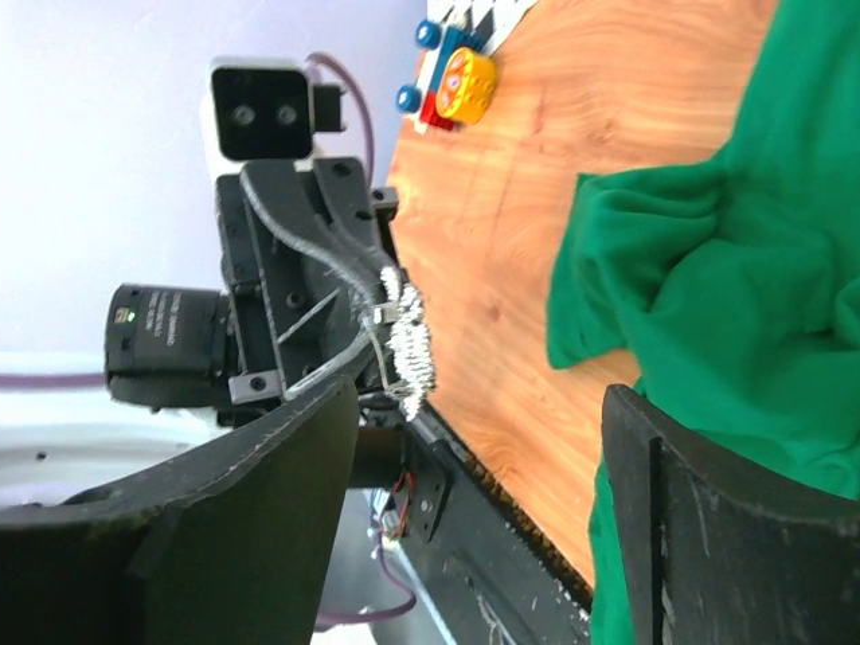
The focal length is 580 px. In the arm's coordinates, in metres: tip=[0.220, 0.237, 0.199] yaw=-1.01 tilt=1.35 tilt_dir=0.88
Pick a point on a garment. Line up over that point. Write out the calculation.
Garment: pixel (825, 274)
Going straight down, the gripper lands at: (722, 418)
Gap right in the picture ≈ 0.018 m
Gap up in the picture ≈ 0.062 m
Picture right, in the arm's axes = (cos(yaw), sin(yaw)) = (cos(-1.01), sin(-1.01)) = (0.532, -0.847)
Picture up, in the arm's axes = (-sin(yaw), cos(yaw)) = (0.847, 0.532)
Move = gap right × picture right + gap up × picture up = 0.018 × (0.532, -0.847) + 0.062 × (0.847, 0.532) = (0.062, 0.018) m
New position = tip + move = (0.220, 0.237) + (0.062, 0.018) = (0.282, 0.255) m
Distance to move = √(0.062² + 0.018²) = 0.065 m
Lined up to begin with (within 0.02 m)? 0.065 ≥ 0.02, so no
